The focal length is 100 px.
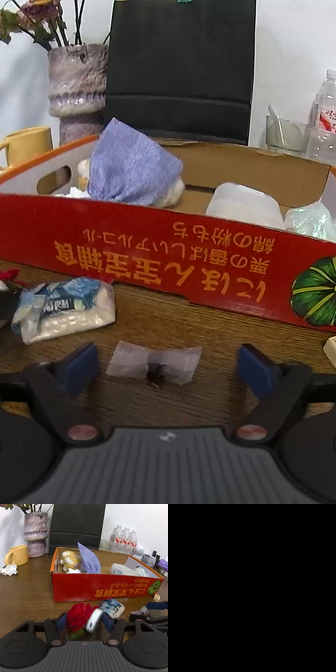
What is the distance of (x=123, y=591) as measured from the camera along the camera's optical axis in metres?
0.221

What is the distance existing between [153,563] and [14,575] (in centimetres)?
91.9

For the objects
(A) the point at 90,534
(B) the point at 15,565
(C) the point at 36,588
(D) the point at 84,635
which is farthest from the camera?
(A) the point at 90,534

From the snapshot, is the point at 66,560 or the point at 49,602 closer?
the point at 49,602

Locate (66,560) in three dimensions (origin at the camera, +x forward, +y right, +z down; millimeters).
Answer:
(278, -53, -83)

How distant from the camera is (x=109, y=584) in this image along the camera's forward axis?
0.642 feet

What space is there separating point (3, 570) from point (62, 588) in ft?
0.938

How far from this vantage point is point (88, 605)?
14.5 centimetres

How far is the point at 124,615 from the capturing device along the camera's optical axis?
0.628ft

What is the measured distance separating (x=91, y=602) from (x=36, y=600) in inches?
4.98

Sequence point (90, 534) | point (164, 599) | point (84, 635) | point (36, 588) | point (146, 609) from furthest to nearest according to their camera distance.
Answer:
point (90, 534), point (164, 599), point (36, 588), point (146, 609), point (84, 635)

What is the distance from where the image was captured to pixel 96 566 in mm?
265

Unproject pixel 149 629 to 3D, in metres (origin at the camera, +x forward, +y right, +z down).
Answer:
(0.070, 0.062, 0.039)

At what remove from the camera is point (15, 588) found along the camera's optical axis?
22.4 cm

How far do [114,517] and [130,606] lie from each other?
22.49 inches

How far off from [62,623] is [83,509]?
486 millimetres

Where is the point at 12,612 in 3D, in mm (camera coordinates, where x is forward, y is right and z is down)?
(159, -151, 51)

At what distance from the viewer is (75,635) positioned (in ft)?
0.435

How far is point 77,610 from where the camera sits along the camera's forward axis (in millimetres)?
136

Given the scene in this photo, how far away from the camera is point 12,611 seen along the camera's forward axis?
0.161 metres

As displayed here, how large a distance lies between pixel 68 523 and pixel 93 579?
1.211ft

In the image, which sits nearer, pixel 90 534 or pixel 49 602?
pixel 49 602

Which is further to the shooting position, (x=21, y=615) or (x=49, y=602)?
(x=49, y=602)
